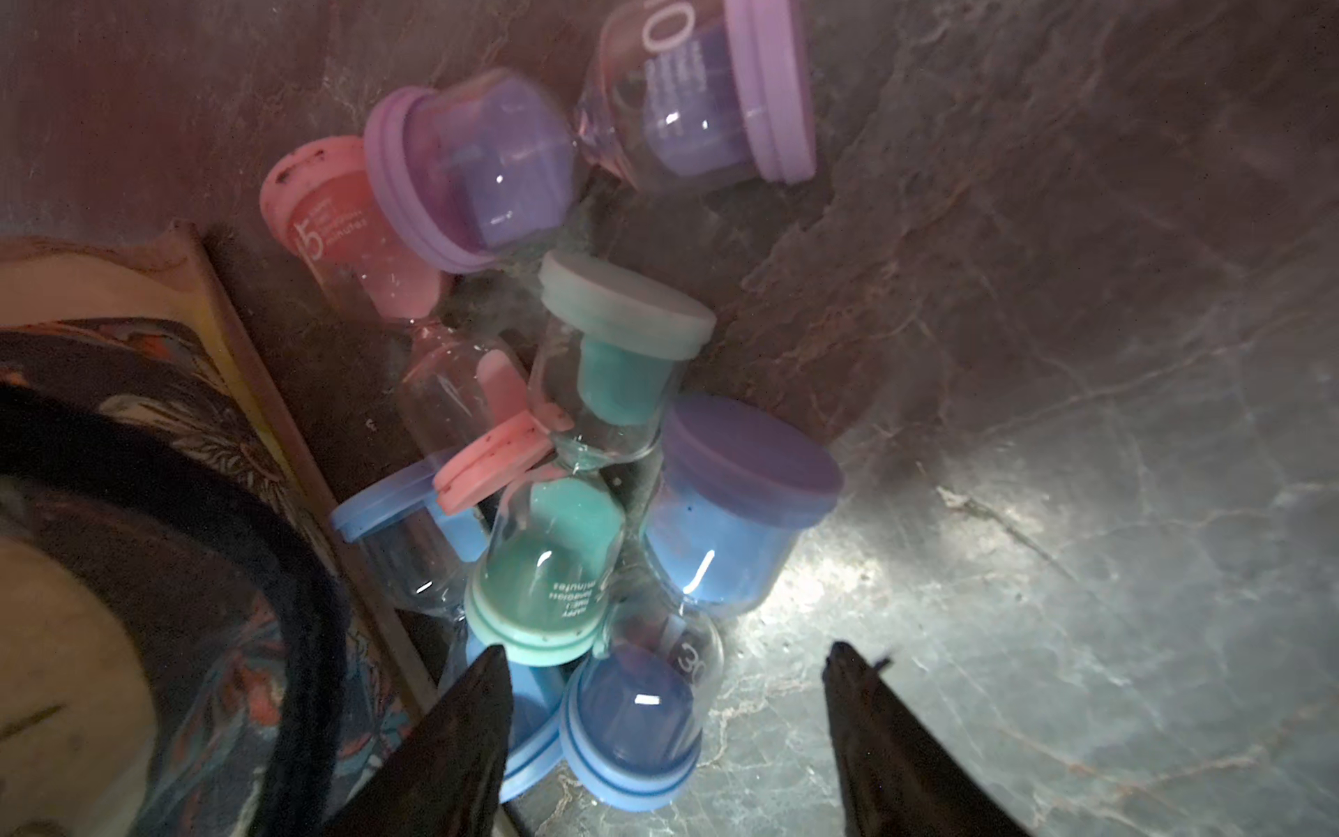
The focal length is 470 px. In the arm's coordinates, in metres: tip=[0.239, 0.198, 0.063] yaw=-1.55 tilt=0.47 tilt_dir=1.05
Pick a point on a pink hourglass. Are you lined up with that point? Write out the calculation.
Pink hourglass: at (340, 232)
Where the gripper would land: (699, 615)
Error right in the picture ≈ -0.104 m
Error up in the picture ≈ 0.086 m
Picture right, in the arm's axes = (cos(yaw), sin(yaw)) = (cos(-1.55), sin(-1.55)) = (0.021, -1.000)
Picture up, in the arm's axes = (-sin(yaw), cos(yaw)) = (1.000, 0.021)
Move = error right · picture right + error up · picture up = -0.104 · (0.021, -1.000) + 0.086 · (1.000, 0.021) = (0.084, 0.106) m
New position = tip + move = (0.239, 0.198) + (0.084, 0.106) = (0.323, 0.304) m
Length of the move = √(0.084² + 0.106²) = 0.135 m
Lined up (within 0.02 m)? 0.135 ≥ 0.02, so no
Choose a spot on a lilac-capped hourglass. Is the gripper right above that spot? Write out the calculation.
Lilac-capped hourglass: at (731, 522)
Where the gripper would land: (699, 615)
Error right in the picture ≈ 0.009 m
Error up in the picture ≈ 0.028 m
Picture right, in the arm's axes = (cos(yaw), sin(yaw)) = (cos(-1.55), sin(-1.55)) = (0.021, -1.000)
Picture up, in the arm's axes = (-sin(yaw), cos(yaw)) = (1.000, 0.021)
Move = error right · picture right + error up · picture up = 0.009 · (0.021, -1.000) + 0.028 · (1.000, 0.021) = (0.028, -0.008) m
New position = tip + move = (0.239, 0.198) + (0.028, -0.008) = (0.267, 0.190) m
Length of the move = √(0.028² + (-0.008)²) = 0.029 m
Lined up (within 0.02 m)? 0.029 ≥ 0.02, so no
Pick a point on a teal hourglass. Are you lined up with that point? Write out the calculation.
Teal hourglass: at (551, 579)
Where the gripper would land: (699, 615)
Error right in the picture ≈ -0.044 m
Error up in the picture ≈ -0.002 m
Picture right, in the arm's axes = (cos(yaw), sin(yaw)) = (cos(-1.55), sin(-1.55)) = (0.021, -1.000)
Picture up, in the arm's axes = (-sin(yaw), cos(yaw)) = (1.000, 0.021)
Move = error right · picture right + error up · picture up = -0.044 · (0.021, -1.000) + (-0.002) · (1.000, 0.021) = (-0.003, 0.044) m
New position = tip + move = (0.239, 0.198) + (-0.003, 0.044) = (0.236, 0.242) m
Length of the move = √((-0.003)² + 0.044²) = 0.044 m
Lined up (within 0.02 m)? 0.044 ≥ 0.02, so no
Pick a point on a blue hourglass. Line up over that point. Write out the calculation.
Blue hourglass: at (637, 717)
Where the gripper would land: (699, 615)
Error right in the picture ≈ -0.018 m
Error up in the picture ≈ -0.034 m
Picture right, in the arm's axes = (cos(yaw), sin(yaw)) = (cos(-1.55), sin(-1.55)) = (0.021, -1.000)
Picture up, in the arm's axes = (-sin(yaw), cos(yaw)) = (1.000, 0.021)
Move = error right · picture right + error up · picture up = -0.018 · (0.021, -1.000) + (-0.034) · (1.000, 0.021) = (-0.034, 0.017) m
New position = tip + move = (0.239, 0.198) + (-0.034, 0.017) = (0.205, 0.215) m
Length of the move = √((-0.034)² + 0.017²) = 0.038 m
Lined up before moving (within 0.02 m)? 0.038 ≥ 0.02, so no
